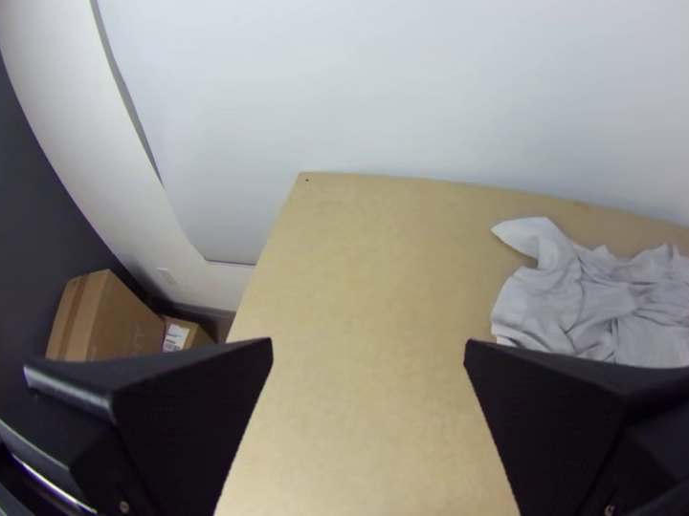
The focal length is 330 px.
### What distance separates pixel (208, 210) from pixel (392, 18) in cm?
67.0

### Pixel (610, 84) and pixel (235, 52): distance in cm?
66.6

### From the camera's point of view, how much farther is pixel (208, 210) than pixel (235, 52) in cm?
36.7

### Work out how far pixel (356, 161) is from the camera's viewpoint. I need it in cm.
64.3

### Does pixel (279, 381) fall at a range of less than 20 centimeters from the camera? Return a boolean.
False

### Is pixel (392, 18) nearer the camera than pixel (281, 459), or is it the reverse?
pixel (281, 459)

